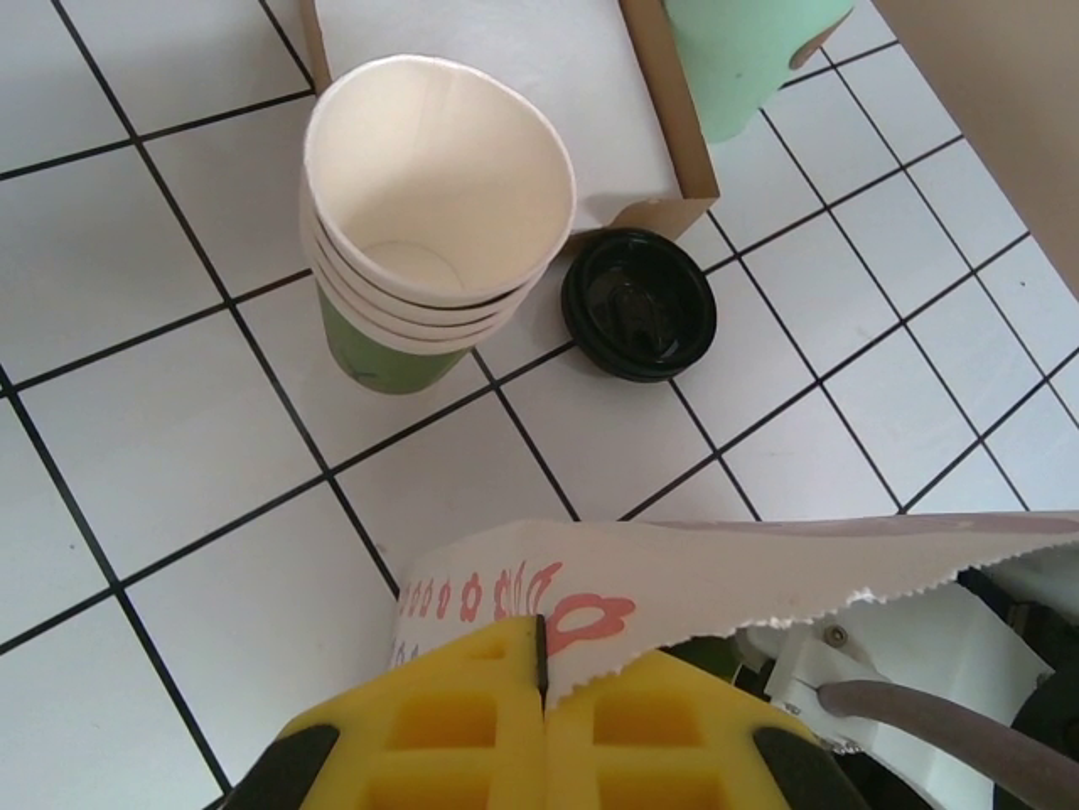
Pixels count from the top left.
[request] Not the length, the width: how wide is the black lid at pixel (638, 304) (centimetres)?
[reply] 8.8
